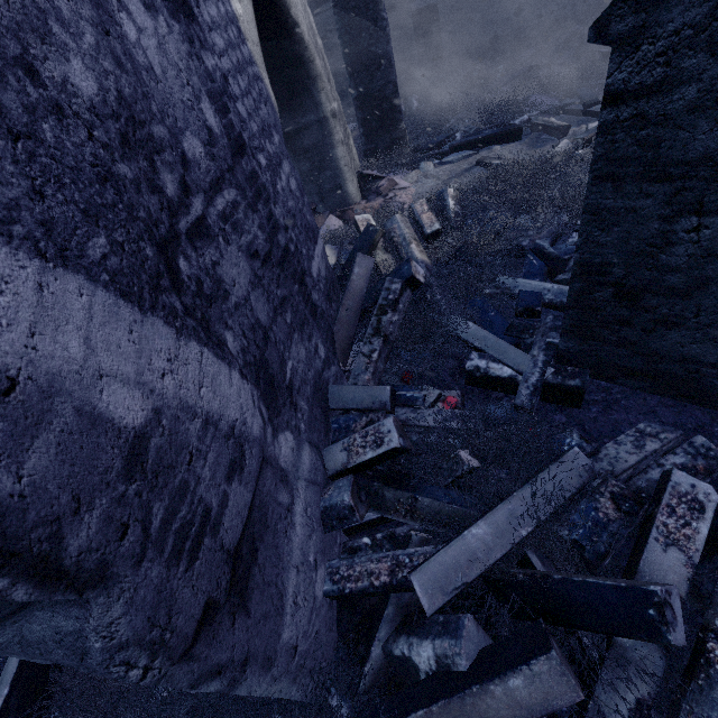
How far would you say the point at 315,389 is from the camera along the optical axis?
108 inches

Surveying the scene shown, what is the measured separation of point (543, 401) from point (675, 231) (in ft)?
4.47

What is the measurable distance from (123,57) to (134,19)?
30 centimetres

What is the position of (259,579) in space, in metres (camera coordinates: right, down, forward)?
(-0.44, 0.97, 1.57)

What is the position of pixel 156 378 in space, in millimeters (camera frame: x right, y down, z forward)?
(-632, 61, 1120)

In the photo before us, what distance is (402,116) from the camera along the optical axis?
6.82 metres

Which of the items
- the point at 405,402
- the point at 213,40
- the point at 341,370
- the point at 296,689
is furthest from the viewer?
the point at 341,370

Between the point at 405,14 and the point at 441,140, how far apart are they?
4.77 m

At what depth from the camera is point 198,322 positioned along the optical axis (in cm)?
146

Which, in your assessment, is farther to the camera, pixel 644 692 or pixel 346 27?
pixel 346 27

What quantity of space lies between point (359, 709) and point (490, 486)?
51.4 inches

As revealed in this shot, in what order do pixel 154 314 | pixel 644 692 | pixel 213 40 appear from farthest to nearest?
pixel 213 40, pixel 644 692, pixel 154 314

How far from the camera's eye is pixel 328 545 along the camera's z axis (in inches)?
84.4

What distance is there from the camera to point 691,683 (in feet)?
4.51

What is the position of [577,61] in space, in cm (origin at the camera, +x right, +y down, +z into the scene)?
(455, -621, 748)

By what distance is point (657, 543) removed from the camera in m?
1.63

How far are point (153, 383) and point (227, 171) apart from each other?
56.2 inches

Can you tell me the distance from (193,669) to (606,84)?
2.81 metres

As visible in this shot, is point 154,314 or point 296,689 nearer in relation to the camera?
point 154,314

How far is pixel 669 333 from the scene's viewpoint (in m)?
2.24

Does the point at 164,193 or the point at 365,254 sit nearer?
the point at 164,193

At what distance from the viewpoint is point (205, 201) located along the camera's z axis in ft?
5.98

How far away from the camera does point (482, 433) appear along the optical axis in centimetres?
227
